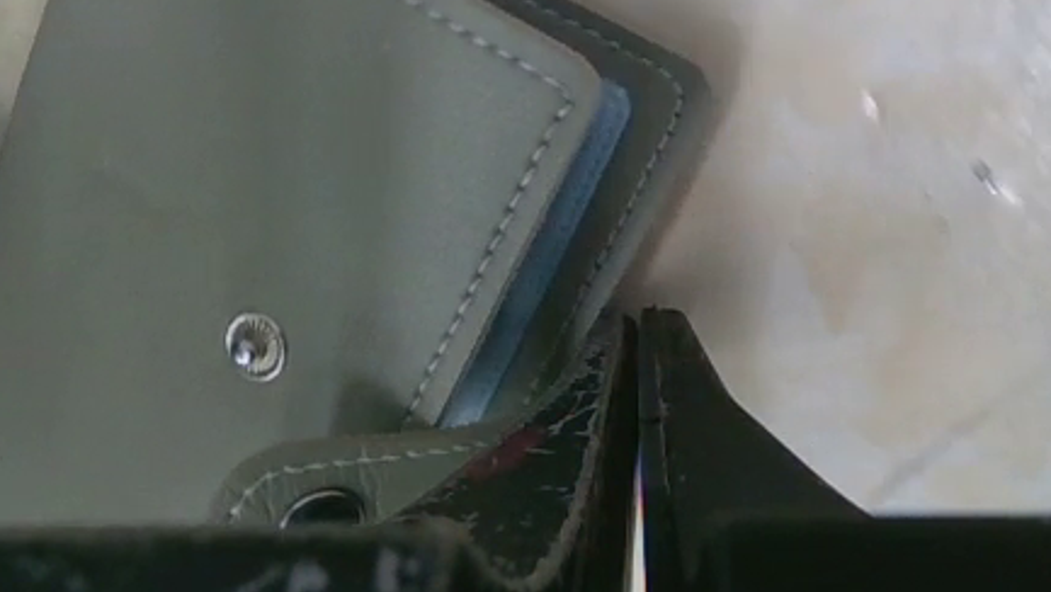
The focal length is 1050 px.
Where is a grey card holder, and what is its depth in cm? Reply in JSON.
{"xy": [348, 151], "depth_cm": 12.2}
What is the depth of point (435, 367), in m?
0.122
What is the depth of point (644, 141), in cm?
12.7
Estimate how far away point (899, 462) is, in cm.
15.5
